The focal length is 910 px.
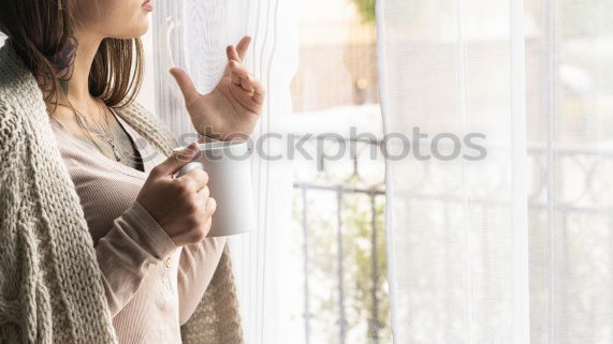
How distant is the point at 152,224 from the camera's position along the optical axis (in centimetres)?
93

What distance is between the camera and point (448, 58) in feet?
3.22

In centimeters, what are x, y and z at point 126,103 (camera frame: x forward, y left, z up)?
(117, 23, 9)

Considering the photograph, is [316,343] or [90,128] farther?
[316,343]

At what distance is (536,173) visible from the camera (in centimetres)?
94

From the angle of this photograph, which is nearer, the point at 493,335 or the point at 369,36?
the point at 493,335

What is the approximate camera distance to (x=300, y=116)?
1.28 m

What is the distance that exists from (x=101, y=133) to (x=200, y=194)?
0.76ft

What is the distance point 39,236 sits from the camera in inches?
37.2

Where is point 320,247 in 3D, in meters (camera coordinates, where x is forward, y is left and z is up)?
(2.72, -0.04, -0.22)

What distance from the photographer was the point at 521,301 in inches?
38.0

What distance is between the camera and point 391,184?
3.37 ft

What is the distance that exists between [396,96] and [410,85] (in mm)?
20

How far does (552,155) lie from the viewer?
0.93m

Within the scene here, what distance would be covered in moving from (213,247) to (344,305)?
4.83 feet

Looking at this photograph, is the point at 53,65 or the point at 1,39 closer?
the point at 53,65

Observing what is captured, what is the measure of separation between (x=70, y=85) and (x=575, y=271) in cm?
61

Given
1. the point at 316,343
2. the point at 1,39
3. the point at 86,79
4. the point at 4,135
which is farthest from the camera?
the point at 316,343

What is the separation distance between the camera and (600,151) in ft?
2.97

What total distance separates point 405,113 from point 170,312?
0.36 m

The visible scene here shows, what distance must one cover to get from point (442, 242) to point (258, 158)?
0.28 meters

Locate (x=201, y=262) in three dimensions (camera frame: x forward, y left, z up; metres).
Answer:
(1.12, 0.13, -0.11)

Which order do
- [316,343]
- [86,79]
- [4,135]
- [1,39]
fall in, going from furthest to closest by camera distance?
[316,343]
[1,39]
[86,79]
[4,135]
